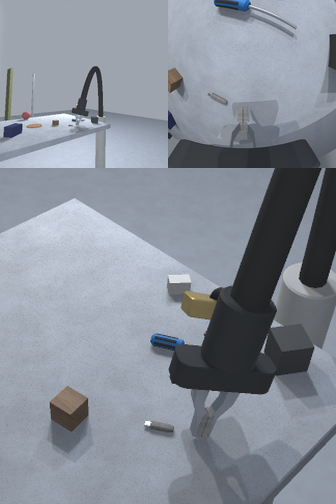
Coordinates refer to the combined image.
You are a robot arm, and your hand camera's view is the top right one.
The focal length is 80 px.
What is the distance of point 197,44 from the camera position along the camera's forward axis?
0.328ft

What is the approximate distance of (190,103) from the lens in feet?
0.53

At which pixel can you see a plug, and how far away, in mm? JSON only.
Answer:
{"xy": [217, 98], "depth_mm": 127}

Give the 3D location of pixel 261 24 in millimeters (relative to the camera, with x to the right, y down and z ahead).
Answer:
(13, -69, 82)

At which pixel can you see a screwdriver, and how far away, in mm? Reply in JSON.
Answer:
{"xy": [246, 6], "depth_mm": 64}

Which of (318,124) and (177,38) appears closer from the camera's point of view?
(177,38)

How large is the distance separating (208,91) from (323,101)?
19.9cm

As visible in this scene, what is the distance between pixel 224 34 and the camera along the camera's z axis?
3.61 inches

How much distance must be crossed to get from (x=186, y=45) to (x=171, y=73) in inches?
2.63

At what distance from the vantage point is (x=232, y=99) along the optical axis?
0.432 ft

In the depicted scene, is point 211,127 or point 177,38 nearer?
point 177,38

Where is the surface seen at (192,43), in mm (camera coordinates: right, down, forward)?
(-93, -65, 100)

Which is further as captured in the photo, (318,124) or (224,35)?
(318,124)

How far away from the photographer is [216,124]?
0.17 meters

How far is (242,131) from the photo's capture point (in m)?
0.17

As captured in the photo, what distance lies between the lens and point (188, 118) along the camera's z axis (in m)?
0.20

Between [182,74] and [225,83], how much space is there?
100mm

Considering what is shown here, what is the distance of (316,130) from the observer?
1047mm

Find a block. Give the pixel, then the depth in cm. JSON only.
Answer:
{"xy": [172, 79], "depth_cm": 10.7}

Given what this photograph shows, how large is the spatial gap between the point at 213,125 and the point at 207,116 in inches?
1.22
